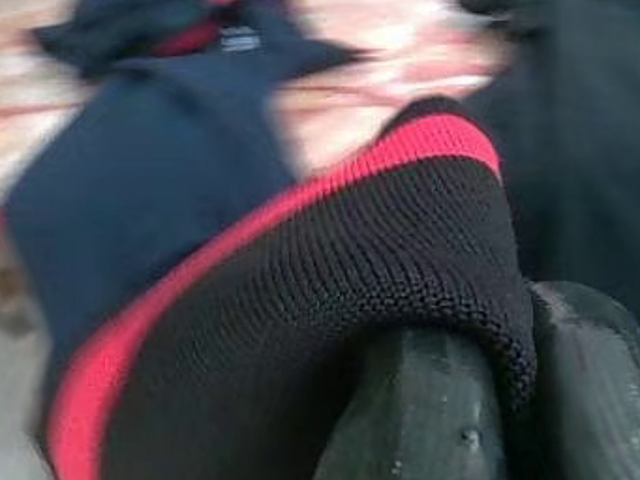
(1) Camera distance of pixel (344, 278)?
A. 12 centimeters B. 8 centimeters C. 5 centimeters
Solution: B.
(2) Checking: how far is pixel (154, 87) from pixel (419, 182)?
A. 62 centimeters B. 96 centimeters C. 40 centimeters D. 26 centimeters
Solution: C.
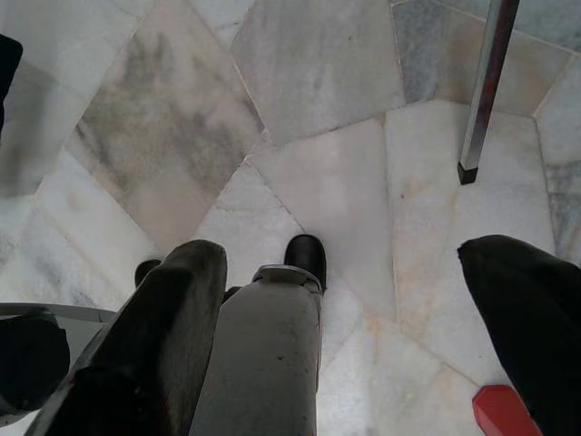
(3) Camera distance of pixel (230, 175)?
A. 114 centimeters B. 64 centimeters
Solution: B.
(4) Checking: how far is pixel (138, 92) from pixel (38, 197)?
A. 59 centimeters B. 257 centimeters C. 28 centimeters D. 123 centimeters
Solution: C.
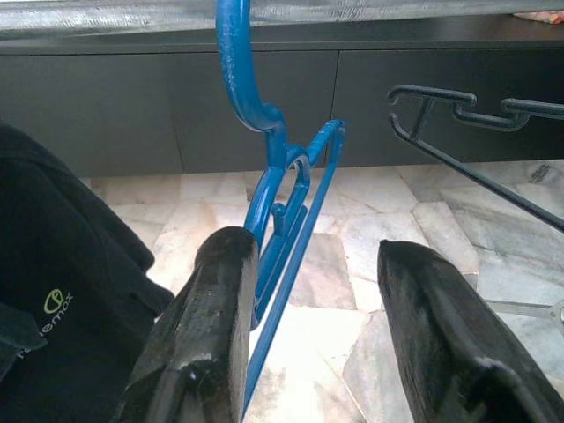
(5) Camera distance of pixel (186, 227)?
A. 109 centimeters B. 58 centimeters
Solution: A.
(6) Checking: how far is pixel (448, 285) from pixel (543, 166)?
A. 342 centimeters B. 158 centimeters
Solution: B.
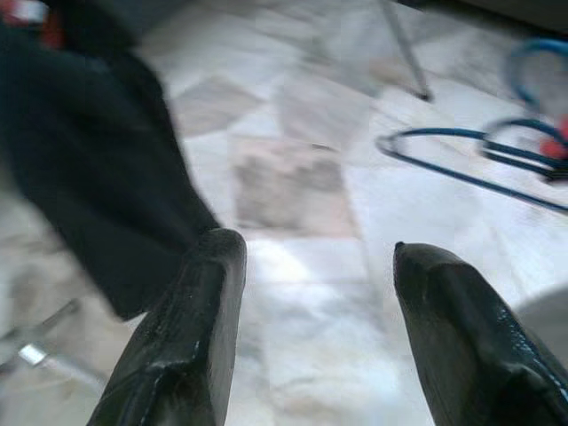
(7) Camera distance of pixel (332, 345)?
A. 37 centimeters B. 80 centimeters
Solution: B.
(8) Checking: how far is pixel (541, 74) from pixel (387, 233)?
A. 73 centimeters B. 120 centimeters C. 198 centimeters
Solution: A.
